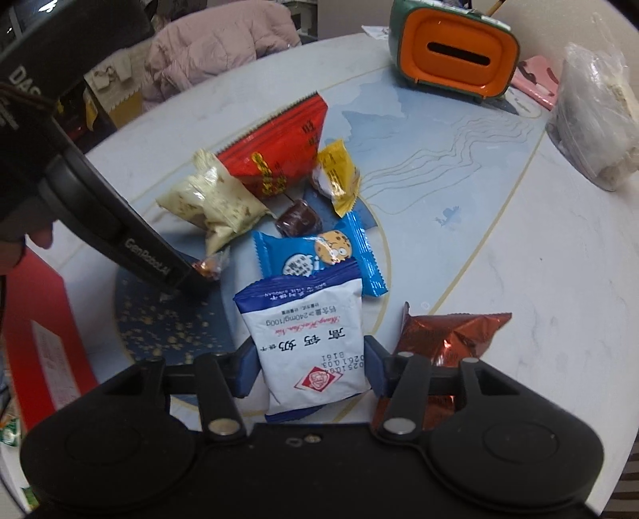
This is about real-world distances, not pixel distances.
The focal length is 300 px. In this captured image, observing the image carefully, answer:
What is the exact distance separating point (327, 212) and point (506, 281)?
0.579ft

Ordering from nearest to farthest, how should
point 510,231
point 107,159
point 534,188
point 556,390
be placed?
point 556,390, point 510,231, point 534,188, point 107,159

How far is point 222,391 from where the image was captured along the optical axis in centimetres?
7.2

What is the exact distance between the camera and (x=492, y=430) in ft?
0.162

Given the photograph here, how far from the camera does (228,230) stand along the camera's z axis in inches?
8.74

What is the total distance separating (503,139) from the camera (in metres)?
0.332

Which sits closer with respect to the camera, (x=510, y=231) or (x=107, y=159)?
(x=510, y=231)

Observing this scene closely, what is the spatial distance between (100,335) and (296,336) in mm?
199

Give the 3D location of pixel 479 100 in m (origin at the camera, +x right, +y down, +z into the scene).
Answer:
(0.271, -0.283, 0.374)

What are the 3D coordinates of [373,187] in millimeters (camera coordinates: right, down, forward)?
(58, -82, 278)

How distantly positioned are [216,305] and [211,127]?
245 millimetres

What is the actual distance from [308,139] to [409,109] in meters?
0.217

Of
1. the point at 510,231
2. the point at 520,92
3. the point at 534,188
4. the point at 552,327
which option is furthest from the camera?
the point at 520,92

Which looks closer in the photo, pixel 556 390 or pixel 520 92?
pixel 556 390

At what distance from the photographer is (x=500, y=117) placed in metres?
0.364

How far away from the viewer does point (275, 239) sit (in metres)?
0.211

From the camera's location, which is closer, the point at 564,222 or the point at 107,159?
the point at 564,222

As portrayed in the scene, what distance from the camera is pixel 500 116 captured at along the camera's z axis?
0.365 m

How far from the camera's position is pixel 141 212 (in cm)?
26.9

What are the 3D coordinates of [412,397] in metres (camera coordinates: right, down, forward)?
(0.026, 0.033, 0.070)

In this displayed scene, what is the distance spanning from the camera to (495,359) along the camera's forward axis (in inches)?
7.74

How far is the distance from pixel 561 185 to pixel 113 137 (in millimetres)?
661

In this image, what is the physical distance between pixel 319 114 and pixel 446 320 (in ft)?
0.626
